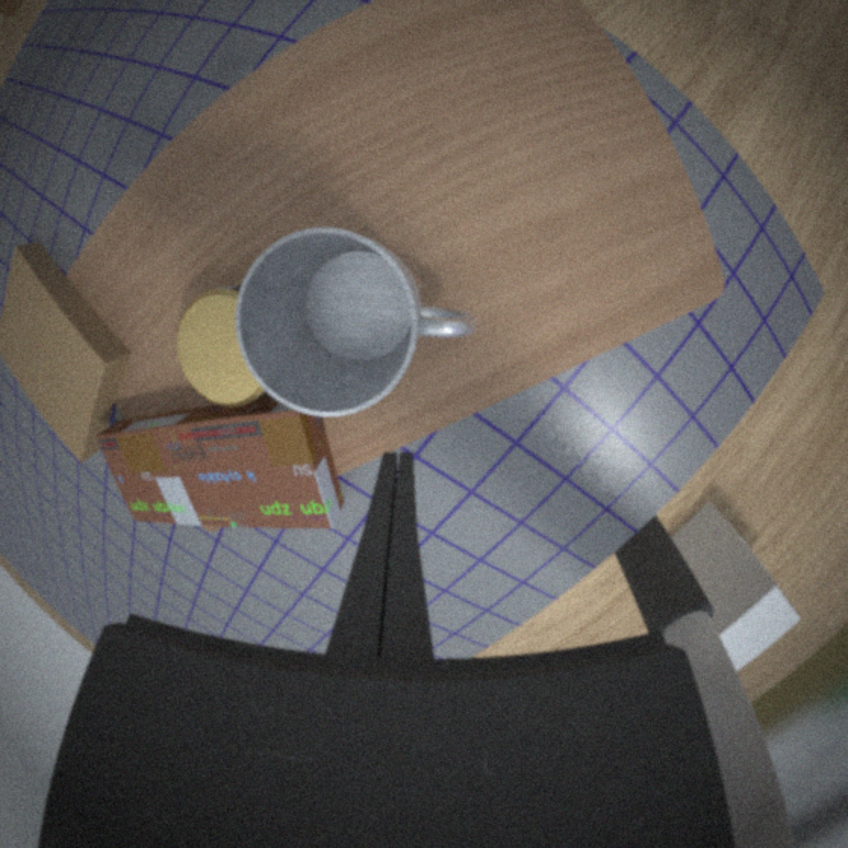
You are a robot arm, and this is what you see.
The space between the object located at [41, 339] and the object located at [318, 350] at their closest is 18 centimeters.
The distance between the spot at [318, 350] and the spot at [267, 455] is 8 centimeters.
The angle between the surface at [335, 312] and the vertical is 90°.
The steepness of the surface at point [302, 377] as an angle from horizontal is 87°.
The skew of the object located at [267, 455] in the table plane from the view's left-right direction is 7°.
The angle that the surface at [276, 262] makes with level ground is 89°.
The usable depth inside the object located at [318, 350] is 8 centimeters.
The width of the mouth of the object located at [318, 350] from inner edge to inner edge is 9 centimeters.
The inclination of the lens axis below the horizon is 66°.
